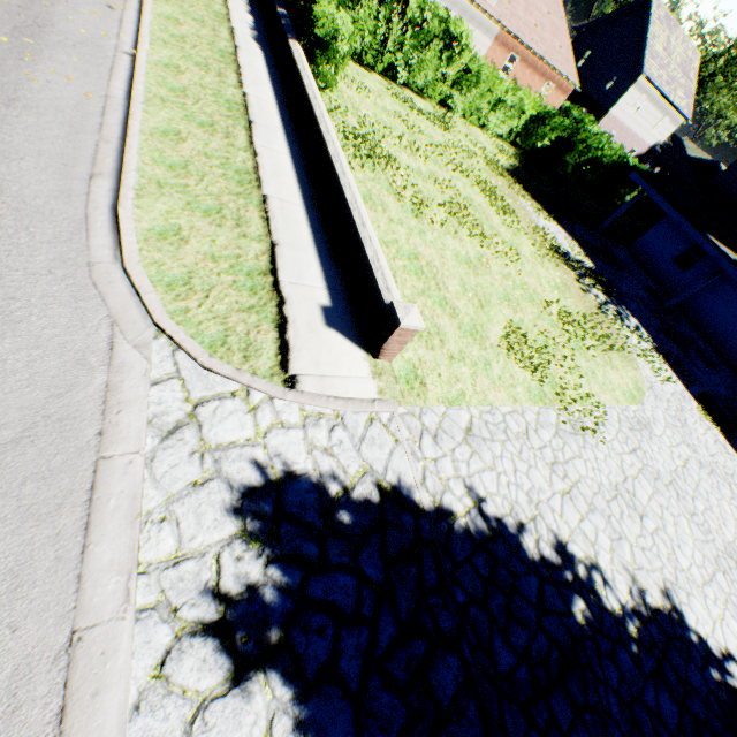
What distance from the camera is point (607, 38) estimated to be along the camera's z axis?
121ft

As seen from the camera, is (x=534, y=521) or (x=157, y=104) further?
(x=157, y=104)

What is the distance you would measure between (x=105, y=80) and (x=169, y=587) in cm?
845

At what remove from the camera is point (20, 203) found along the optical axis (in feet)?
14.7

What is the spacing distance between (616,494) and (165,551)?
753 cm

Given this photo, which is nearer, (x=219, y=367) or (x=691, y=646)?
(x=219, y=367)

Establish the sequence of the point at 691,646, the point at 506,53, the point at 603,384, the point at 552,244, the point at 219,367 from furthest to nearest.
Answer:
the point at 506,53 → the point at 552,244 → the point at 603,384 → the point at 691,646 → the point at 219,367

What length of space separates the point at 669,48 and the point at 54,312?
54.8 meters

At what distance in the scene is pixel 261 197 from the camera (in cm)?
671

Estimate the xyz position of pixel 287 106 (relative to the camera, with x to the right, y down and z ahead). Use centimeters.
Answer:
(-208, -671, 944)

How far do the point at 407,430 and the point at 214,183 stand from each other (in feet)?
17.1

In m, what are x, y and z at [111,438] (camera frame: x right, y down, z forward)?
(-2.45, 0.66, 3.51)

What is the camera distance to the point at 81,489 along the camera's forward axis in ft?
10.5

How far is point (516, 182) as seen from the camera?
16906 mm

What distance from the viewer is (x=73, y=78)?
6.21 meters

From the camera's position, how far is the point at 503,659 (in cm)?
416

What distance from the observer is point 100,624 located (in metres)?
2.79

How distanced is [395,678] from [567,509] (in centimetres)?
401

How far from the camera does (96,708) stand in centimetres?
255

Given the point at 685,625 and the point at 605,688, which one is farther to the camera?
the point at 685,625

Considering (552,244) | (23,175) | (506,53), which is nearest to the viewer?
(23,175)

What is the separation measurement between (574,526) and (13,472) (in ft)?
23.2

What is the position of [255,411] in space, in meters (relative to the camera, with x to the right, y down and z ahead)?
(-1.34, 0.51, 4.34)
